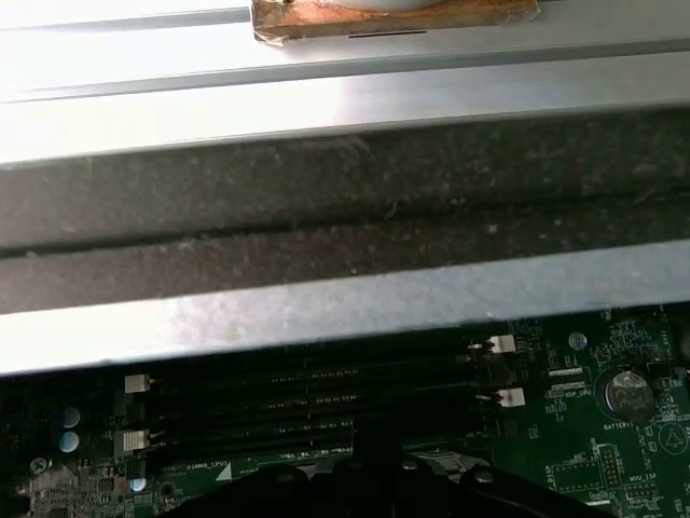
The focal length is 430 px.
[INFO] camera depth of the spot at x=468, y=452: 17.5 cm
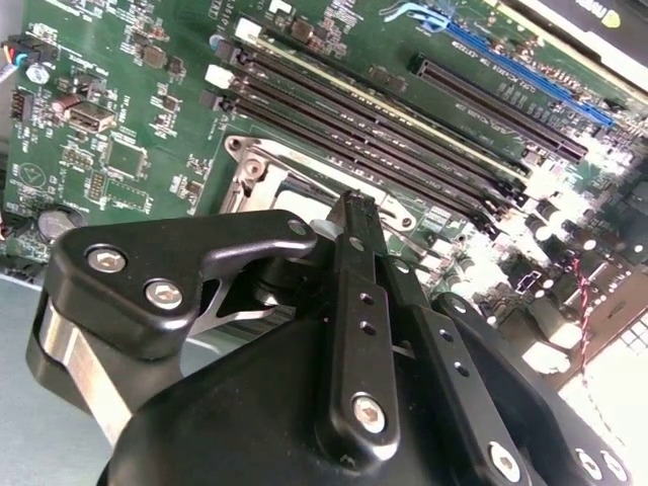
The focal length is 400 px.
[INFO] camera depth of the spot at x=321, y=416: 6.5 cm
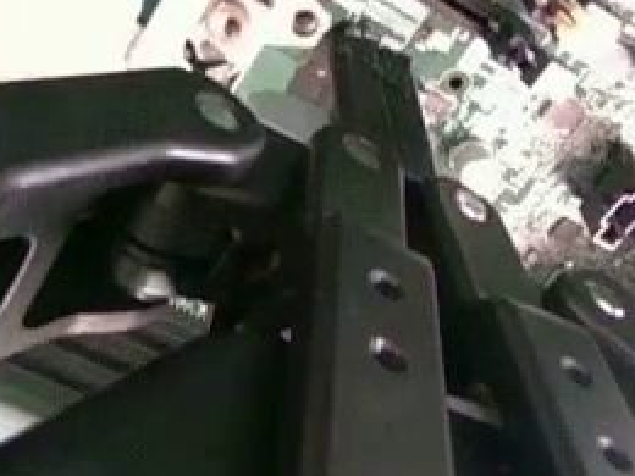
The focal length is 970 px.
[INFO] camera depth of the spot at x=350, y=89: 14.4 cm
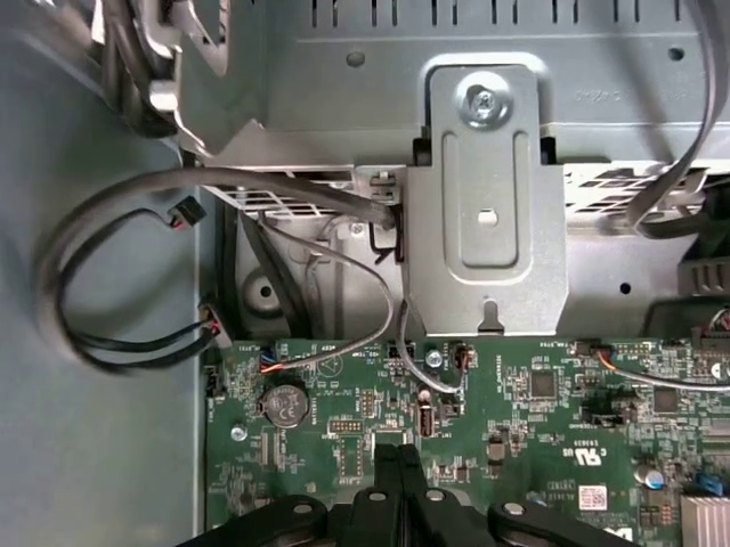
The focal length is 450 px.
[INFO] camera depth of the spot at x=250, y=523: 8.9 cm
